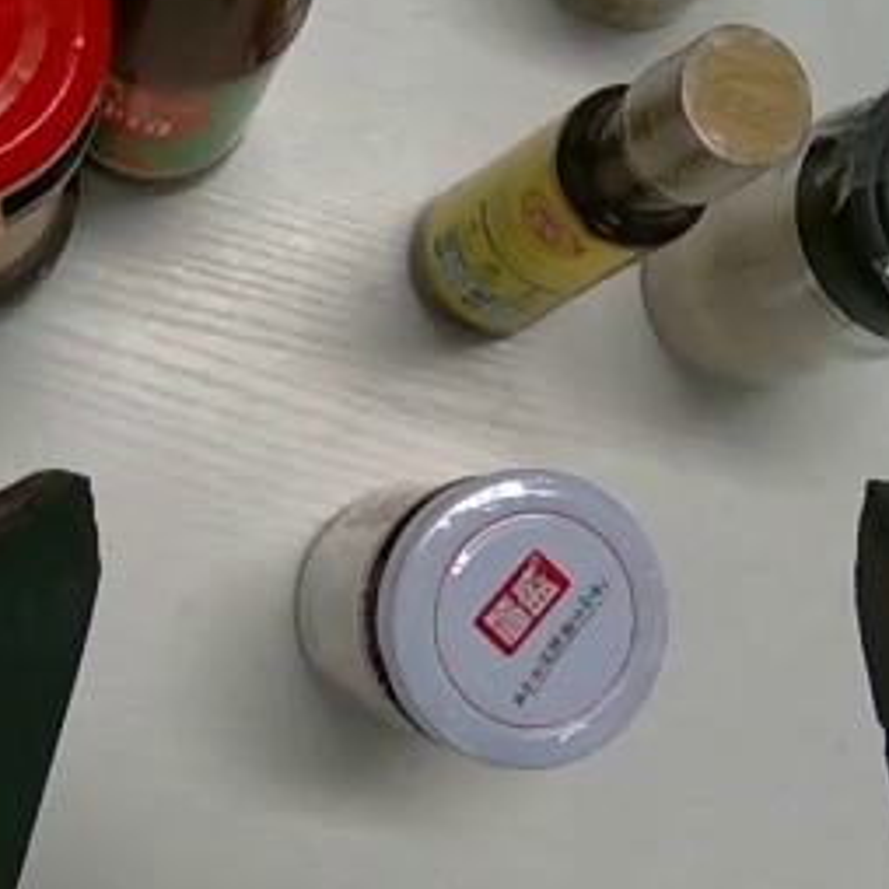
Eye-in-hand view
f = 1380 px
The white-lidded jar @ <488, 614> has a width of 57 mm.
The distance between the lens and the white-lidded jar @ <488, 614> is 278 mm.
